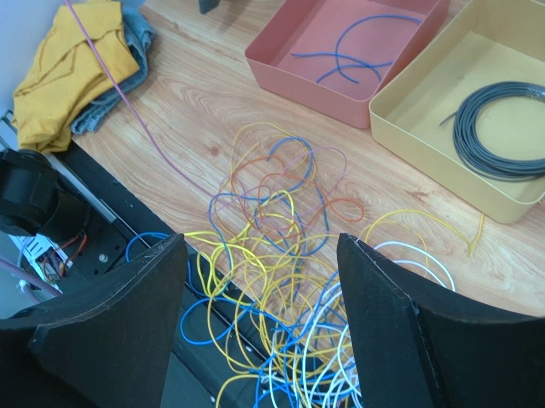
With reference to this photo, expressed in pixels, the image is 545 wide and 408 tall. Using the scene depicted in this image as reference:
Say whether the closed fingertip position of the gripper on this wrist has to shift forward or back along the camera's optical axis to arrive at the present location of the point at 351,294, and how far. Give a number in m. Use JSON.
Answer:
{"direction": "back", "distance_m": 0.024}

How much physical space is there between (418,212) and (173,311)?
332mm

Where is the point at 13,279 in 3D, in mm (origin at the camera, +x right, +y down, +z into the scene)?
(-365, 107, 500)

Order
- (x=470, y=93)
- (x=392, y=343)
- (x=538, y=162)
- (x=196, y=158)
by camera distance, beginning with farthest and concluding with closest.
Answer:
1. (x=196, y=158)
2. (x=470, y=93)
3. (x=538, y=162)
4. (x=392, y=343)

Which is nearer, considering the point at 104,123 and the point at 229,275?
the point at 229,275

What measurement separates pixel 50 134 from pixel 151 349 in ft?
1.824

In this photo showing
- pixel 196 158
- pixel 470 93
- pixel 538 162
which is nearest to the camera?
pixel 538 162

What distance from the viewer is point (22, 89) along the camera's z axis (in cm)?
61.2

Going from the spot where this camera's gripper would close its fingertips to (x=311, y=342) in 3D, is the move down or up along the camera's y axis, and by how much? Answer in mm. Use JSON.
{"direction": "down", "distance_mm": 125}

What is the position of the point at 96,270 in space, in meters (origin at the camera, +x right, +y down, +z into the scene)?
(-0.228, 0.086, 0.465)

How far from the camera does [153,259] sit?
111 millimetres

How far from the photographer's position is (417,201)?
1.319 ft

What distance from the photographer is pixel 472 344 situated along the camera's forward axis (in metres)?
0.053

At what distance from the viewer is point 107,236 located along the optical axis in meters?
0.479

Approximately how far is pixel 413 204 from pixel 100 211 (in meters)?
0.413

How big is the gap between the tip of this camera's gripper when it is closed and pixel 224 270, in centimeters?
28.9

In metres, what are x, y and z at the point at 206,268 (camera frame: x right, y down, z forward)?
(-0.079, 0.078, 0.437)

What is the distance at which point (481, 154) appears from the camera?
39.0 centimetres

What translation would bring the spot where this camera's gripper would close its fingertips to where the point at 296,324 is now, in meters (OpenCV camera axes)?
(0.029, 0.109, 0.234)

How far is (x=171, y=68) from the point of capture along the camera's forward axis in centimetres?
58.0

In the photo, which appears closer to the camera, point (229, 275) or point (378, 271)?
point (378, 271)

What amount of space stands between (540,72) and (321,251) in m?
0.322

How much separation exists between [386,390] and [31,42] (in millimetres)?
762

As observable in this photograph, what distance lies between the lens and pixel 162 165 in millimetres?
512

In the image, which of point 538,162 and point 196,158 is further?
point 196,158

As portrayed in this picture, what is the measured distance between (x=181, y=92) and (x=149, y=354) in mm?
510

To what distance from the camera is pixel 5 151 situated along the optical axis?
37.0 centimetres
